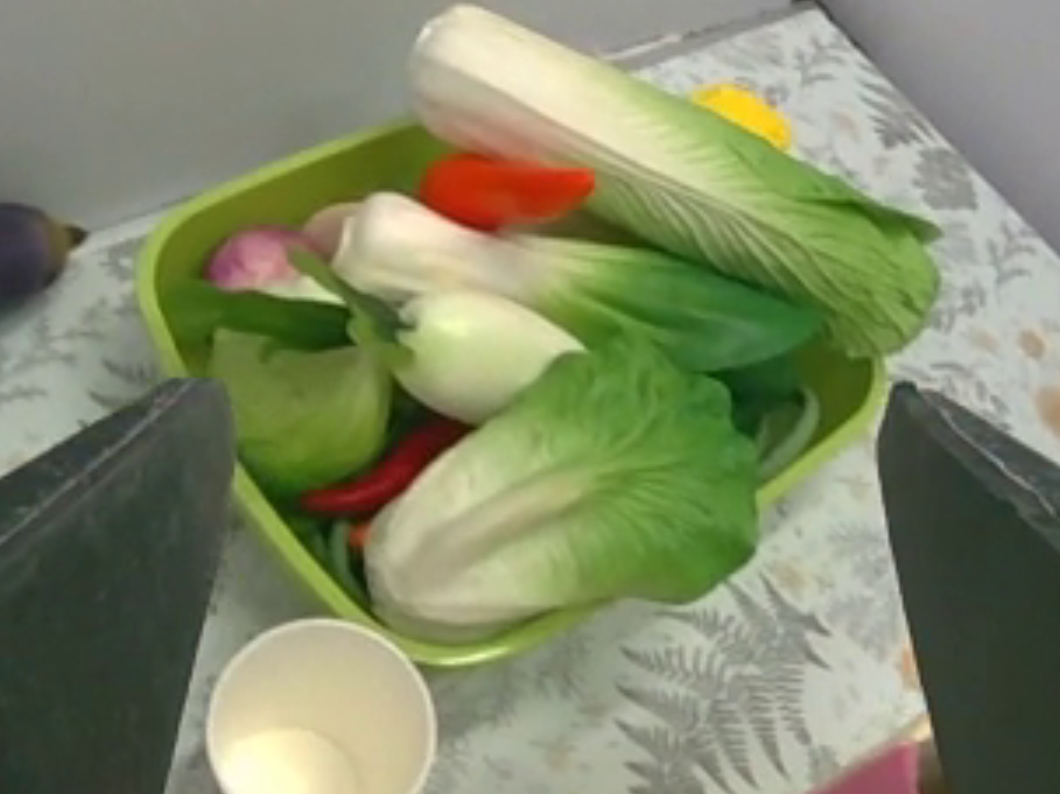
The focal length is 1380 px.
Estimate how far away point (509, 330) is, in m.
0.63
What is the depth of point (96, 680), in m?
0.11
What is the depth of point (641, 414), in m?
0.61
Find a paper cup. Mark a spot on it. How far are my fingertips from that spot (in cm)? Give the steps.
Where the fingertips would meet: at (554, 416), depth ≈ 14.9 cm
Paper cup: at (320, 718), depth ≈ 59.0 cm
Ahead = object depth - fingertip depth = 59.0 - 14.9 = 44.1 cm
Right of the fingertips ≈ -10.5 cm
Down from the fingertips ≈ 18.4 cm
Total distance = √(ahead² + right² + down²) = √(44.1² + (-10.5)² + 18.4²) = 48.9 cm
